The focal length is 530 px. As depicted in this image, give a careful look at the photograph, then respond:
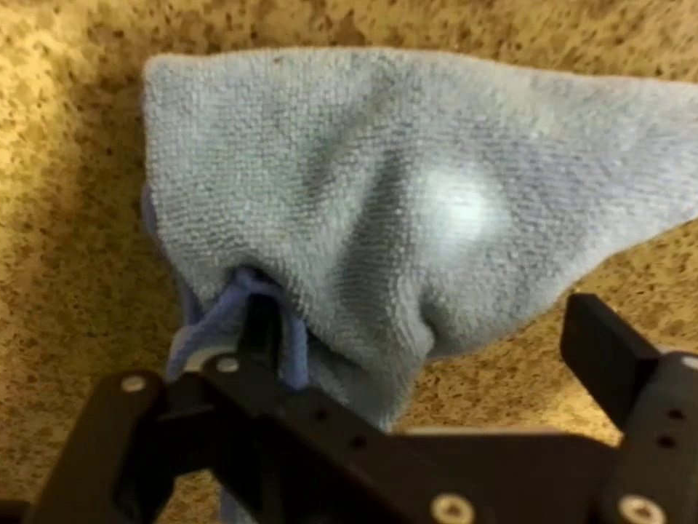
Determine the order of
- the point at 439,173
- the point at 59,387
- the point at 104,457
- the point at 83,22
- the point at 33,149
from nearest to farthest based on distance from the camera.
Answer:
1. the point at 104,457
2. the point at 439,173
3. the point at 83,22
4. the point at 33,149
5. the point at 59,387

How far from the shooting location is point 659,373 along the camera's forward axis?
117mm

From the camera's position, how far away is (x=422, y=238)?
134 millimetres

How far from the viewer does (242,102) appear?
0.139 meters

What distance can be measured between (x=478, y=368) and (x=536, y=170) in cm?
13.8

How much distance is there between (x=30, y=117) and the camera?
174mm

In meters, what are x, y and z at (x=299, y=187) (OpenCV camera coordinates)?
(-0.013, -0.019, 0.138)

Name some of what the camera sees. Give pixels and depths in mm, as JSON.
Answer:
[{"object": "crumpled grey-blue terry cloth", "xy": [349, 181], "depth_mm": 136}]

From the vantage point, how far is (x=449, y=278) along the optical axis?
138mm

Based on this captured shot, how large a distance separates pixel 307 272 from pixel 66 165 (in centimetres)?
10.6

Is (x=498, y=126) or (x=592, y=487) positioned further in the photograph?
(x=498, y=126)

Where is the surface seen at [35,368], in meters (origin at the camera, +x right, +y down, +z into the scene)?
(-0.144, 0.049, 0.239)

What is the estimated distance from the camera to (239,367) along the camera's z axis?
113 millimetres

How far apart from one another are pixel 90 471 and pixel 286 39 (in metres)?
0.133

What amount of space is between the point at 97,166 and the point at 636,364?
176mm

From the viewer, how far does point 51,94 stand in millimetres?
170

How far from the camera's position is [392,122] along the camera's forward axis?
0.440 feet

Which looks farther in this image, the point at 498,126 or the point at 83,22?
the point at 83,22
